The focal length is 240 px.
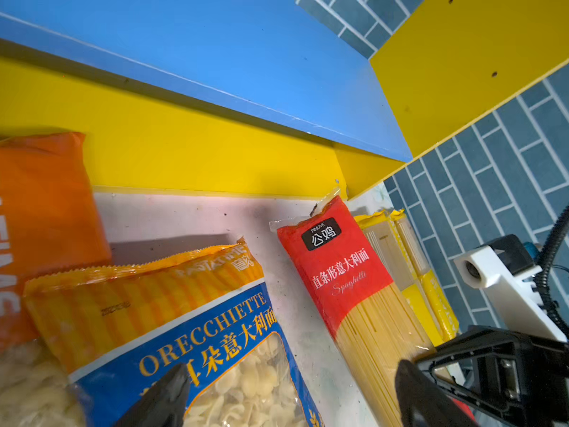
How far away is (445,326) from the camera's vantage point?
485 millimetres

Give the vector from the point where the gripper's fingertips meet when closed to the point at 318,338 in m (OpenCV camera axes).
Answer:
(0.044, 0.102, 0.225)

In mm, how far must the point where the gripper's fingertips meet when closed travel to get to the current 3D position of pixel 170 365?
105

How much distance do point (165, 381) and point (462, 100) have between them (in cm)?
45.3

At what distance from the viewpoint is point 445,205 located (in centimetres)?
60.0

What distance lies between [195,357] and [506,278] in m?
0.252

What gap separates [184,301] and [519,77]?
1.485 feet

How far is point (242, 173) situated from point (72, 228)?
0.201 meters

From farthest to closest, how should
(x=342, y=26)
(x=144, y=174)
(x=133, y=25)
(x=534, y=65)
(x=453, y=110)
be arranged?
(x=342, y=26) > (x=453, y=110) > (x=534, y=65) > (x=144, y=174) > (x=133, y=25)

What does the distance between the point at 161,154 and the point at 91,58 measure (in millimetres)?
150

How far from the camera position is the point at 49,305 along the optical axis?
143 mm

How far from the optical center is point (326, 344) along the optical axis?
31.8 cm

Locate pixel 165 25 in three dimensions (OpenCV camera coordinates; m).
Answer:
(-0.080, -0.118, 0.174)

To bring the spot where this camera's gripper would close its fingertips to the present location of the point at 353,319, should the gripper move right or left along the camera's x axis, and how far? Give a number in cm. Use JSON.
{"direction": "right", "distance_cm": 6.2}

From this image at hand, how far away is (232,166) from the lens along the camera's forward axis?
1.103 ft

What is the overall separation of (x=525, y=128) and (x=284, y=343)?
2.053 feet

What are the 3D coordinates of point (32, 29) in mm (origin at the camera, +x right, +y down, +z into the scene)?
(-114, -78, 119)

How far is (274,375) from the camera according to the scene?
0.212 meters

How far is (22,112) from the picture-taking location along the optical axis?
0.217 meters

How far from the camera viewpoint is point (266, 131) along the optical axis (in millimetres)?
410

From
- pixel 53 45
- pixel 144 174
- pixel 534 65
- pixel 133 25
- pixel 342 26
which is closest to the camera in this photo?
pixel 53 45

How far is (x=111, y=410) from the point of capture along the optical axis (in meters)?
0.127

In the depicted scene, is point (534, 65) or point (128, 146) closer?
point (128, 146)

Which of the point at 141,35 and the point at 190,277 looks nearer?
the point at 141,35

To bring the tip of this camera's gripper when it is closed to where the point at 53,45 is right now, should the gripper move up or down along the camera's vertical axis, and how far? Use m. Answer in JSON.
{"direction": "up", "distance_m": 0.134}

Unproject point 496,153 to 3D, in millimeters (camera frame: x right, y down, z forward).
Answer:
(466, -121, 525)

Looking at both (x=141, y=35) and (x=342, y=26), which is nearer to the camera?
(x=141, y=35)
